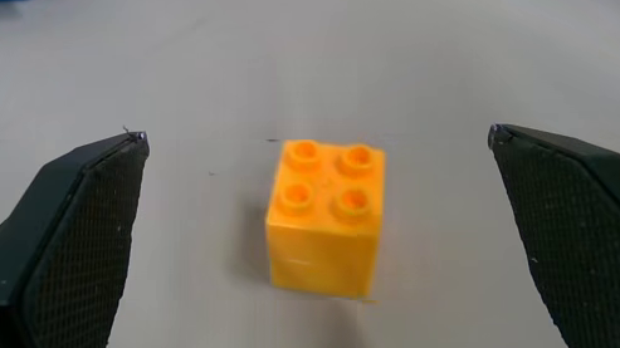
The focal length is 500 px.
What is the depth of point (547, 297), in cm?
8.2
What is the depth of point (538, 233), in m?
0.09
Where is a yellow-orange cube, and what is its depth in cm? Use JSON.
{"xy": [325, 207], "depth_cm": 13.6}
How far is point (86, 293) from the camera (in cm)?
7.0
